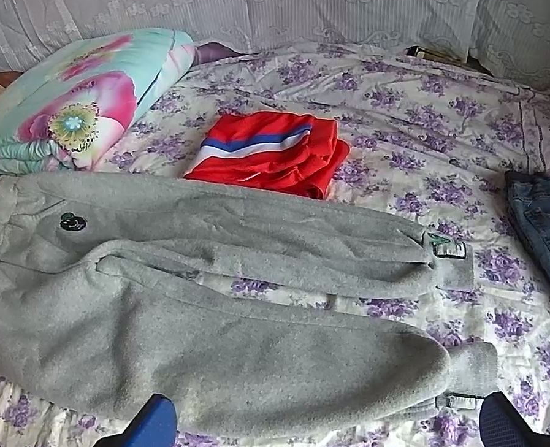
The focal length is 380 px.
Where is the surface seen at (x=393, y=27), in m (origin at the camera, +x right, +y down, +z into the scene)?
(0.208, -0.385, 0.632)

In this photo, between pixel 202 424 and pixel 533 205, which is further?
pixel 533 205

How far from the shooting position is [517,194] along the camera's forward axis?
50.8 centimetres

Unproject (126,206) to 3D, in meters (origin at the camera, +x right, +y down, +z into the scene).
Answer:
(-0.220, -0.032, 0.531)

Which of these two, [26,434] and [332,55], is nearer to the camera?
[26,434]

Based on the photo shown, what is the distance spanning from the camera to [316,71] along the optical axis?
69.4cm

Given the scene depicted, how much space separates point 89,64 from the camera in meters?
0.669

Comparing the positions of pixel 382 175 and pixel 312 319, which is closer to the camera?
pixel 312 319

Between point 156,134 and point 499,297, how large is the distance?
630 millimetres

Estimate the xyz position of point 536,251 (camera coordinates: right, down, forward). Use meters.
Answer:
(0.366, 0.026, 0.441)

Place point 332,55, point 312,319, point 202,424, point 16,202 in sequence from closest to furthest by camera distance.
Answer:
point 202,424 < point 312,319 < point 16,202 < point 332,55

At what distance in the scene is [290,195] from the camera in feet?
1.700

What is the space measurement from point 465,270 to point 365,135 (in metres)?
0.305

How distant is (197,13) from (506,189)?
73.6 cm

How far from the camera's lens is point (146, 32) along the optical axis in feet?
2.466

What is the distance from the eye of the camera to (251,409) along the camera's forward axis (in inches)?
12.34

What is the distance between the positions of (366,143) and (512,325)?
0.372 m

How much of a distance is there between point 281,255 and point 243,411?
0.180 meters

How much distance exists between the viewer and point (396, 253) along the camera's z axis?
1.404 ft

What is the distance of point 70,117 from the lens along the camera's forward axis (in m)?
0.550

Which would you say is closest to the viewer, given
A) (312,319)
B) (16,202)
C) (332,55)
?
(312,319)

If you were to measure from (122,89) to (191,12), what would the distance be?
27.9 cm

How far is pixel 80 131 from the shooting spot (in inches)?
21.72
